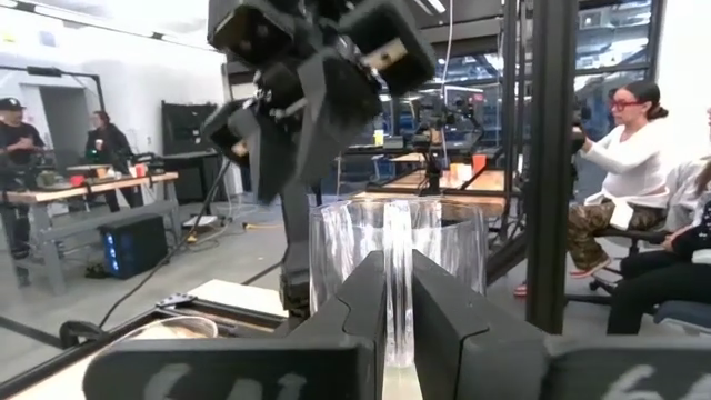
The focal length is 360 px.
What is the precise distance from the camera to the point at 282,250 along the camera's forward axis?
3588mm

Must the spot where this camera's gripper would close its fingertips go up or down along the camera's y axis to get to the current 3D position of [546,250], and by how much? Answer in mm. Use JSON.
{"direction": "down", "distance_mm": 34}

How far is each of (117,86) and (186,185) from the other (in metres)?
1.261

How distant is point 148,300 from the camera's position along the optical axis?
2670mm

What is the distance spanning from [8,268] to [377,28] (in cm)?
467.0

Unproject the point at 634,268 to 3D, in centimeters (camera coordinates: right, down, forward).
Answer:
(116.4, 27.5, 150.2)

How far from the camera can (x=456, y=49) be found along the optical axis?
4311 mm

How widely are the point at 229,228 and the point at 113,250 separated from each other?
1507 millimetres

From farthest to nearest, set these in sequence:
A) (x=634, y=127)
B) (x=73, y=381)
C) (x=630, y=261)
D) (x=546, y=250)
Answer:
(x=634, y=127) > (x=630, y=261) > (x=73, y=381) > (x=546, y=250)

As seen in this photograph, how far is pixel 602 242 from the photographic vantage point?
204.3cm

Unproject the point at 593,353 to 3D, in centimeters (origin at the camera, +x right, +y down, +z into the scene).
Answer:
(2.3, 1.5, 3.5)

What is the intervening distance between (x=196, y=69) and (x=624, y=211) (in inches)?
183.08

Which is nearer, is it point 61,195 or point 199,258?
point 61,195

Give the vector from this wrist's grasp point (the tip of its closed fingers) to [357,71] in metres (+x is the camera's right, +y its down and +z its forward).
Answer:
(-0.011, -0.104, 0.122)

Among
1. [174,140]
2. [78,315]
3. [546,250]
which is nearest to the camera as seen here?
[546,250]

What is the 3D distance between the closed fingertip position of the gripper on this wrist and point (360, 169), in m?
4.642

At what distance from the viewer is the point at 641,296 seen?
1.393 meters

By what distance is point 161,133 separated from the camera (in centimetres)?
400.2

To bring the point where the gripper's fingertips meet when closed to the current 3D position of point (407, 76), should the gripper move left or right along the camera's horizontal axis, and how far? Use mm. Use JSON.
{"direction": "right", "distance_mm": 22}

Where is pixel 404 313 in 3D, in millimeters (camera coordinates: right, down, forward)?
(11, 28, 90)

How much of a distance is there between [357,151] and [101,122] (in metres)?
2.662

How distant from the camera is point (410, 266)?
0.093 m

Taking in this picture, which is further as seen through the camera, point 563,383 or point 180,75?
point 180,75

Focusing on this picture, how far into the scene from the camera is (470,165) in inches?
90.45

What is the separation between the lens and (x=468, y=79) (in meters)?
4.263

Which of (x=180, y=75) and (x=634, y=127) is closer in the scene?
(x=634, y=127)

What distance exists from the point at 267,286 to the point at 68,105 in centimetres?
264.1
